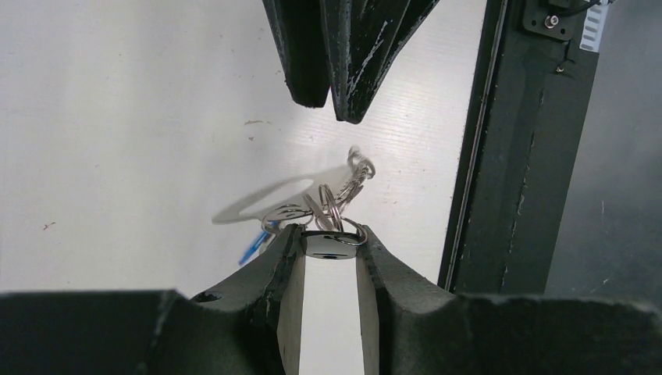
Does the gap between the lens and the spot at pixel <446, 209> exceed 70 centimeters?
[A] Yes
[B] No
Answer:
B
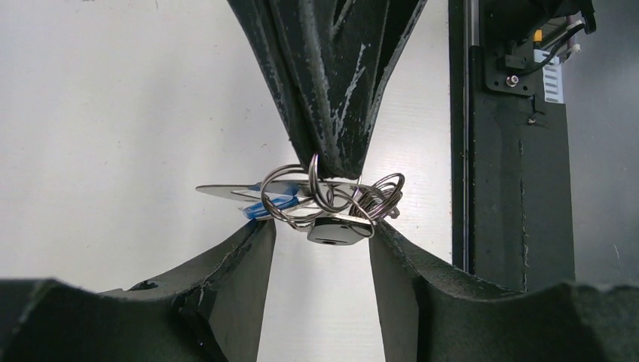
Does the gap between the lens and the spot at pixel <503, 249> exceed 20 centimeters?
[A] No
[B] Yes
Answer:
B
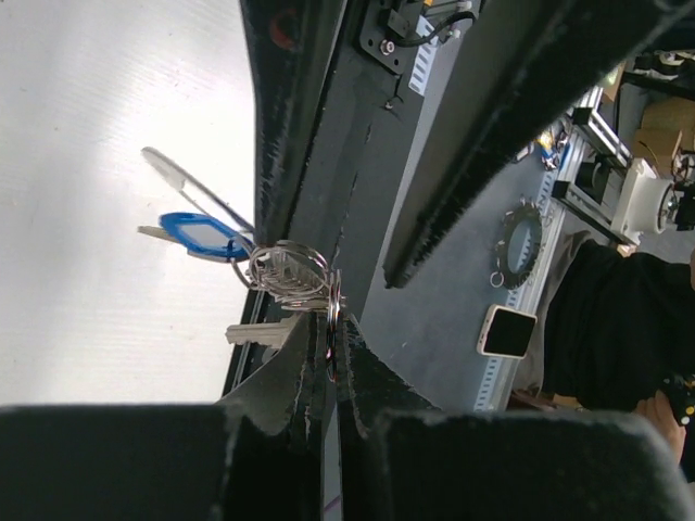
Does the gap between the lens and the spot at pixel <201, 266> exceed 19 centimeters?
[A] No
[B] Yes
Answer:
B
